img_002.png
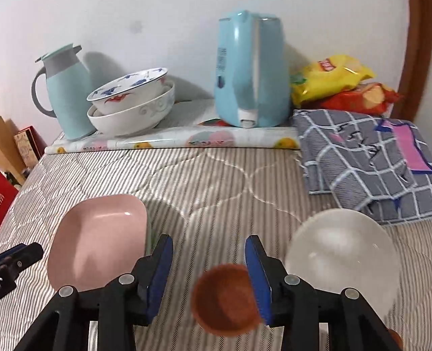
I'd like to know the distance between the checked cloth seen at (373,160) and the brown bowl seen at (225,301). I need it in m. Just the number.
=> 0.28
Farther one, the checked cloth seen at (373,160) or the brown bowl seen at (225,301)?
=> checked cloth
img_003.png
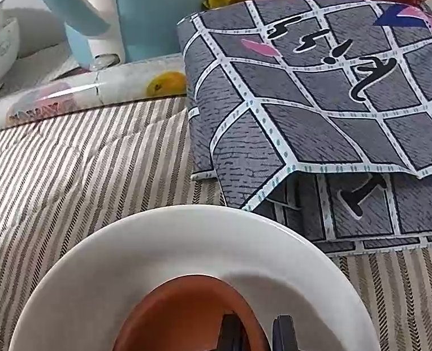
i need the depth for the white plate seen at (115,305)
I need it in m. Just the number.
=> 0.12
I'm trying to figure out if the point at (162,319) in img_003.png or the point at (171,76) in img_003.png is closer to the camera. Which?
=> point at (162,319) in img_003.png
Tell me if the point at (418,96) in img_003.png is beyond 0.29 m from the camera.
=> No.
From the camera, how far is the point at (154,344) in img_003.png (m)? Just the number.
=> 0.12
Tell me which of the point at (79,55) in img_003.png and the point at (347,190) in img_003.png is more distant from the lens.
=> point at (79,55) in img_003.png
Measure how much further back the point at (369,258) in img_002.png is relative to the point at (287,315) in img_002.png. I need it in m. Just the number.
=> 0.11
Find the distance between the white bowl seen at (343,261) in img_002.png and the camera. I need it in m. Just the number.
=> 0.19
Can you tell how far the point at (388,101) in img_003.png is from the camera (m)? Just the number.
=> 0.19
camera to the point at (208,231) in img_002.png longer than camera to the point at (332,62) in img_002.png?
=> No.
